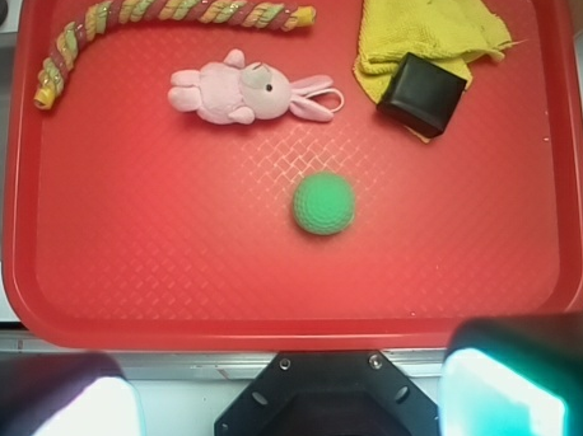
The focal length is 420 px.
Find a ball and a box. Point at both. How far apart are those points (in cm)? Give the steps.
Ball: at (326, 202), depth ≈ 26.4 cm
Box: at (423, 94), depth ≈ 27.4 cm
Difference across the image ≈ 9.7 cm
Depth difference = 27.4 − 26.4 = 1.0 cm
Total distance = √(difference across the image² + depth difference²) = √(9.7² + 1.0²) = 9.8 cm
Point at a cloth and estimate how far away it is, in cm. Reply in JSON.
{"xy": [429, 17], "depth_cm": 28.2}
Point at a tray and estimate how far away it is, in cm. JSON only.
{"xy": [61, 290], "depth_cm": 28.5}
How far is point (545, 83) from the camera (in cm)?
30.3
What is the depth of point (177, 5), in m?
0.29
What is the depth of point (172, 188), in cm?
29.2
